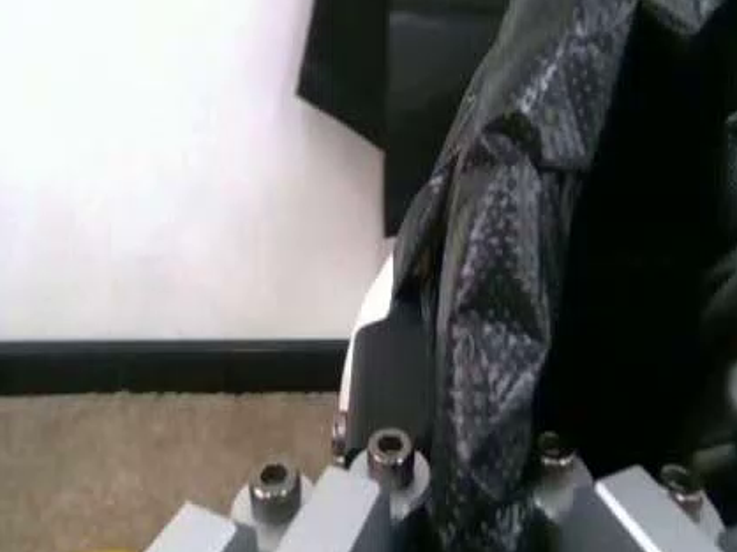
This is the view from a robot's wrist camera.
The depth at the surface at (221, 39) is forty-two centimetres.
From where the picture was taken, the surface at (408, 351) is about twelve centimetres away.
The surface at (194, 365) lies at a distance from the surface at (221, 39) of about twenty-five centimetres.
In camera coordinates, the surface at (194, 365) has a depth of fifty-six centimetres.
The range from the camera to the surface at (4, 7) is thirty-nine centimetres.
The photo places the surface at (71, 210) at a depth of forty-seven centimetres.
